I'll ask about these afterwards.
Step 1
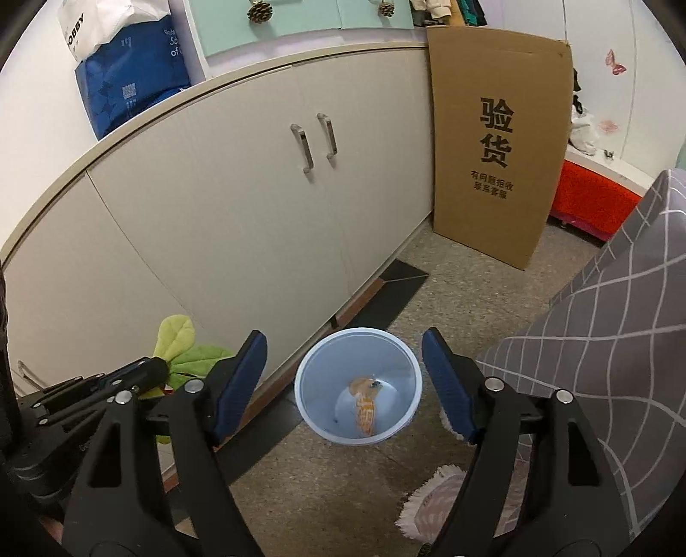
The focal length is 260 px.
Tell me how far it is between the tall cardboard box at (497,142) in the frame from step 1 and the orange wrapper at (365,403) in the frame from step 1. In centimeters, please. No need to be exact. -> 85
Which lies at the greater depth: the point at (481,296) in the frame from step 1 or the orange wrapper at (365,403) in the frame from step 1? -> point at (481,296) in the frame from step 1
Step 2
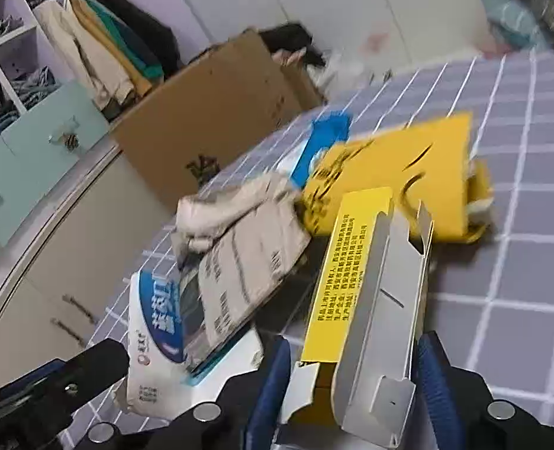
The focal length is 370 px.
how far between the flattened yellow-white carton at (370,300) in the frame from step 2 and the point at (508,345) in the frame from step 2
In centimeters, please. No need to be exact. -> 6
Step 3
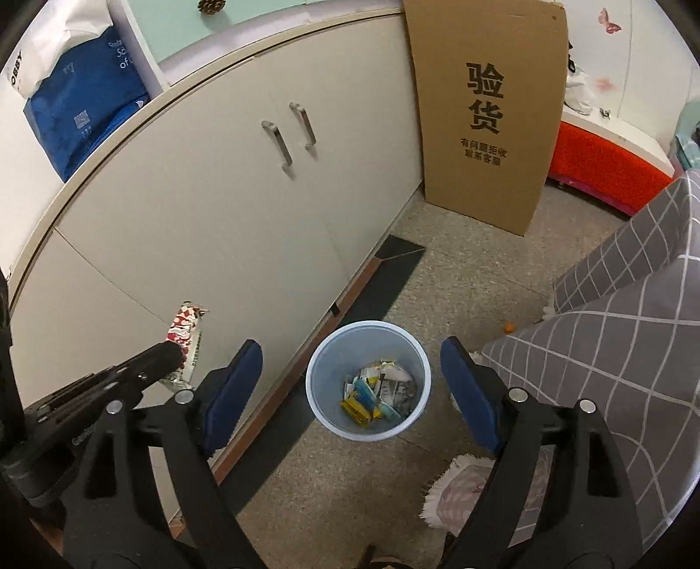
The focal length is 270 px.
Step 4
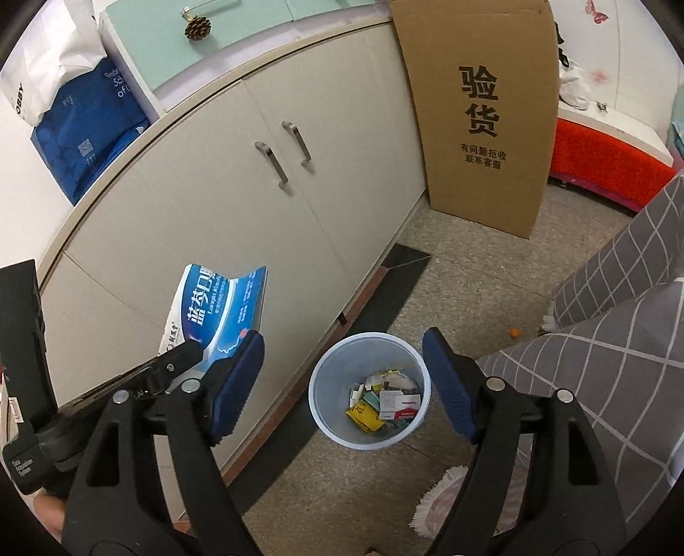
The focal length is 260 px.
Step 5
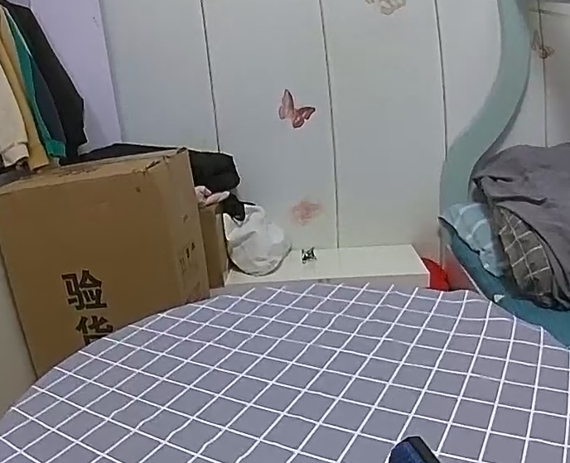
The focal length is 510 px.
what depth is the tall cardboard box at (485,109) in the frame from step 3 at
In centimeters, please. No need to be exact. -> 61
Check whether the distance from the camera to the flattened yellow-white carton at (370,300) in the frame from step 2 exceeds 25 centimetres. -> No
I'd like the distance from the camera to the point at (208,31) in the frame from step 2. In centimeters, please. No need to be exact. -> 145
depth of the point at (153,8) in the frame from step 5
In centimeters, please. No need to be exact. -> 165
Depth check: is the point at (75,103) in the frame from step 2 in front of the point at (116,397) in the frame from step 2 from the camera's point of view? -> No
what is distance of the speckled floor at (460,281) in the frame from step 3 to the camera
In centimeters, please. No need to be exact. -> 85
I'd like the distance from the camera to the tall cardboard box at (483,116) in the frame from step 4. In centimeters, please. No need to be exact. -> 59
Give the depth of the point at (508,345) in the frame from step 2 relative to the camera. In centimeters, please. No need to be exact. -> 11
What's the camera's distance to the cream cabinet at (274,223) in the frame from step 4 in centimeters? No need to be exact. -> 50
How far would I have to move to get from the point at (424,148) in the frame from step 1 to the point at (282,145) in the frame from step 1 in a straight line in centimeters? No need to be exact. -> 58
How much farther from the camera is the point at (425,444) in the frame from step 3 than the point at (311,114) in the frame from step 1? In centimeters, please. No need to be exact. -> 14
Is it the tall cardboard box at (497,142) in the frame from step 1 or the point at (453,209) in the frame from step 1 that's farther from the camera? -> point at (453,209) in the frame from step 1
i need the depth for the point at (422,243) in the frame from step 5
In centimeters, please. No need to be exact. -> 184
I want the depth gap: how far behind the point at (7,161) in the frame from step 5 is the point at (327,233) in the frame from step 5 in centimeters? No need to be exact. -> 59
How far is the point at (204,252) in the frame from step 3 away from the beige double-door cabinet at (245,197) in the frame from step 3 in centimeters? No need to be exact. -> 12
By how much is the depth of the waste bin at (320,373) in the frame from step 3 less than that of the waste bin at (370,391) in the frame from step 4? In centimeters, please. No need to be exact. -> 9
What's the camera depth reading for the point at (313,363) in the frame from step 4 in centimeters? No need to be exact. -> 80
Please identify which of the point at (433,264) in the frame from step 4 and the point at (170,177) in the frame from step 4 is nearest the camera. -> point at (170,177) in the frame from step 4
